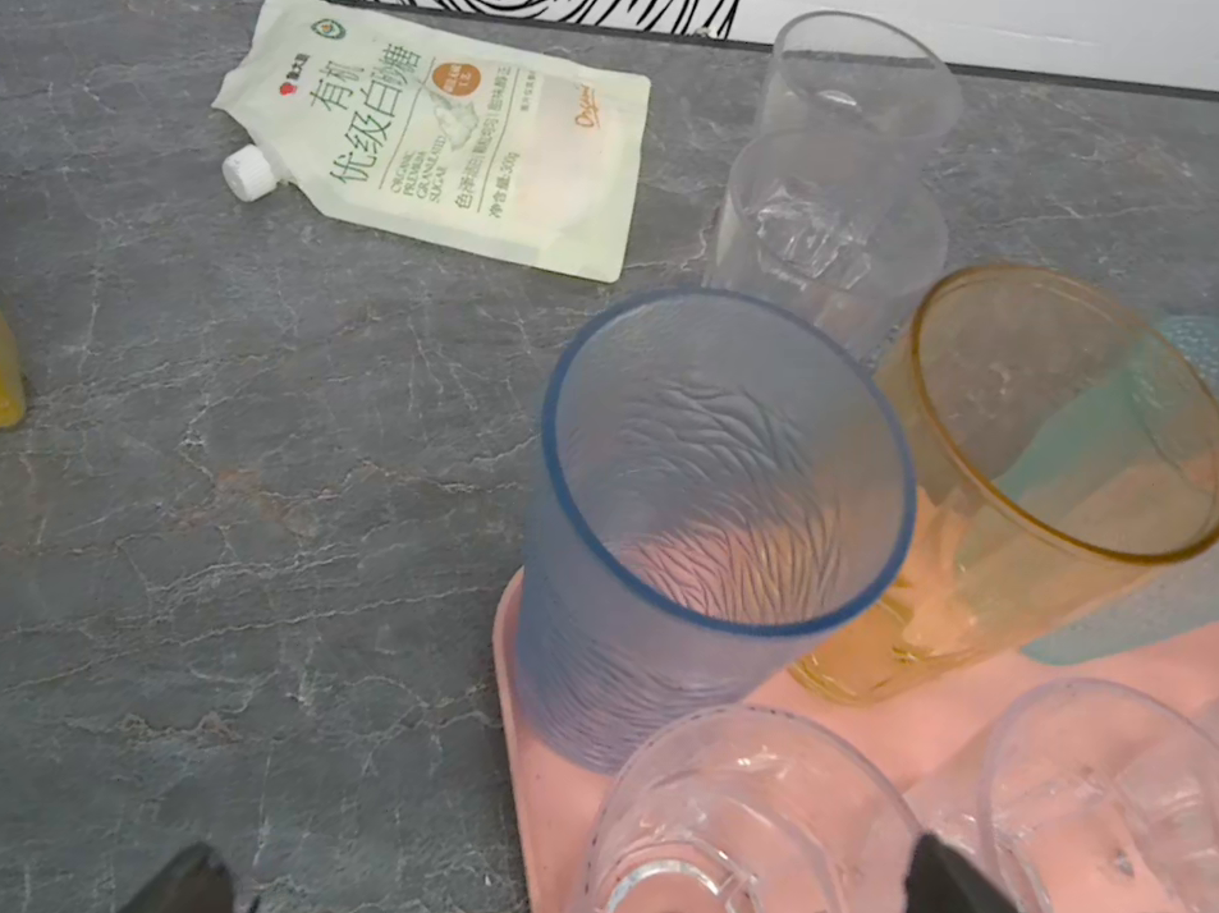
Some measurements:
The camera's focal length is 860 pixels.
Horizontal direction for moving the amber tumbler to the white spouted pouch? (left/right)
Left.
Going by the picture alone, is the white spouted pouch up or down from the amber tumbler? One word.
Up.
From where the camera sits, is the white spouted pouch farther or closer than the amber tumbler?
Farther.
